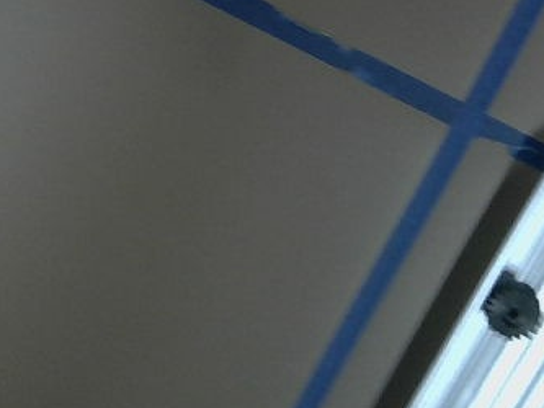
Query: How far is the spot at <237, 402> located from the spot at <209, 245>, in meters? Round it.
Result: The Euclidean distance from the spot at <237, 402> to the spot at <209, 245> measures 0.07 meters.
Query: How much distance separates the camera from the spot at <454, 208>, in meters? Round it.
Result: Relative to the camera, the spot at <454, 208> sits at a depth of 0.29 meters.
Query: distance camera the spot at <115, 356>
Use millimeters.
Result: The spot at <115, 356> is at a depth of 320 millimeters.
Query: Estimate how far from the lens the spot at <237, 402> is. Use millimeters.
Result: The z-distance from the camera to the spot at <237, 402> is 321 millimeters.
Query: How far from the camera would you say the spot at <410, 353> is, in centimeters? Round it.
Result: From where the picture was taken, the spot at <410, 353> is about 31 centimeters away.
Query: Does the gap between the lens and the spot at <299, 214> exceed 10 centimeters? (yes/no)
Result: Yes.
